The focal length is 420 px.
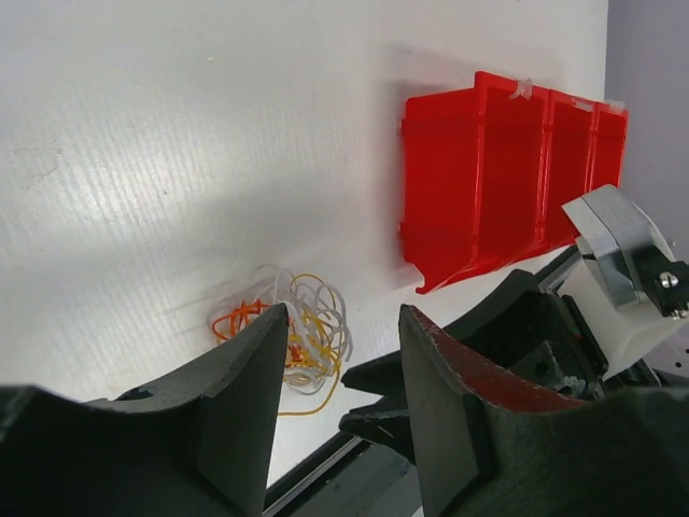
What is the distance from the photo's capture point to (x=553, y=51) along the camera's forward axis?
0.54 metres

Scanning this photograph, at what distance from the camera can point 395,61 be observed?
0.35m

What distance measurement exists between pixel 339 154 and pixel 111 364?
0.691ft

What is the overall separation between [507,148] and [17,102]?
381mm

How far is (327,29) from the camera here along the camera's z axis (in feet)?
0.99

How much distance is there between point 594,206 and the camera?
0.621 feet

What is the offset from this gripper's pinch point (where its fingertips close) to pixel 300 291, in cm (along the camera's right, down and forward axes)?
(-3.3, 0.3, 17.2)

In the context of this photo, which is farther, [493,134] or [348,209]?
[493,134]

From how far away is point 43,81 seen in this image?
0.649ft

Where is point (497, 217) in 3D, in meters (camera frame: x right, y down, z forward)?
(0.155, -0.050, 0.433)

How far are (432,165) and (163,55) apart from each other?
0.700 feet

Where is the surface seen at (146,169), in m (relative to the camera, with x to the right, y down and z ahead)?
(-0.111, -0.053, 0.234)

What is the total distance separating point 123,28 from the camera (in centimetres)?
21.7

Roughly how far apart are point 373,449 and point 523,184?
29.4 centimetres

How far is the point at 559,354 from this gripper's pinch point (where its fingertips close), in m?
0.11

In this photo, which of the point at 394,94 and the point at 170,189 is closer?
the point at 170,189

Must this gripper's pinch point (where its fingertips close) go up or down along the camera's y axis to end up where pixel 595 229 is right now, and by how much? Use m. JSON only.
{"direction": "up", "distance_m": 0.032}

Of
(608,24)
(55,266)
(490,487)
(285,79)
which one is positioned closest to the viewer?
(490,487)

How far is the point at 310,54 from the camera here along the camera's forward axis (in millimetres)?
295

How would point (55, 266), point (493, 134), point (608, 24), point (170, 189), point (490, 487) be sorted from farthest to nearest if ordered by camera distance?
1. point (608, 24)
2. point (493, 134)
3. point (170, 189)
4. point (55, 266)
5. point (490, 487)

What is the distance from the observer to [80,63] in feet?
0.68

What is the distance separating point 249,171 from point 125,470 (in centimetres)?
24.7

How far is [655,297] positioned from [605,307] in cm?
2.4

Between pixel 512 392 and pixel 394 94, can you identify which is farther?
pixel 394 94

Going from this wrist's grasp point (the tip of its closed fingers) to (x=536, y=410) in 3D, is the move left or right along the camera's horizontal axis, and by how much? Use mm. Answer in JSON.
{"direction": "right", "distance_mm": 29}

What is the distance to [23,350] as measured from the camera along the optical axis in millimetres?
207

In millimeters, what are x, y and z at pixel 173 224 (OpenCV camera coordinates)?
(-102, -24, 249)
